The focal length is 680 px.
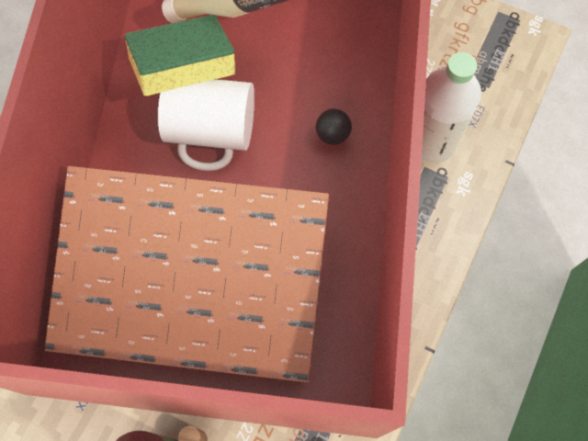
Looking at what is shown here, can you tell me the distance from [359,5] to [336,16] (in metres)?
0.04

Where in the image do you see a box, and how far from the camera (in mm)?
[187,273], 733 mm

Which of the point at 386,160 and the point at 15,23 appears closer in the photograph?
the point at 386,160

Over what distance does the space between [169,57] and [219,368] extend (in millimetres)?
350

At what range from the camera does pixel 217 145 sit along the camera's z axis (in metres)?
0.82

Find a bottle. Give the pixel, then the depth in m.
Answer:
[448,107], 0.751 m

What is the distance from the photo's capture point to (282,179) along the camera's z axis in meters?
0.86

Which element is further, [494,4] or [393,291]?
[494,4]

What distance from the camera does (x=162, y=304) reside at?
733mm

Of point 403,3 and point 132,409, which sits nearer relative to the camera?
point 132,409

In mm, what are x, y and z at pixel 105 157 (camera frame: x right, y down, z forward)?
(-242, -81, 875)

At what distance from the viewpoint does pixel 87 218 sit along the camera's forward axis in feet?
2.43

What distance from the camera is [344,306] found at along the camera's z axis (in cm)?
80.4

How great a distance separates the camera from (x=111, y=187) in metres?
0.74

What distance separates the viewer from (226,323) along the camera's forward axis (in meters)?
0.73

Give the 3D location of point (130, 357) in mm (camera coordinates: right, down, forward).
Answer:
(-175, 147, 732)

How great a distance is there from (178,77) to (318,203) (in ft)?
0.72

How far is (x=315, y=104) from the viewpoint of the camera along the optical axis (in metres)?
0.90

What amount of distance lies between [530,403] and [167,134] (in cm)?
103.0
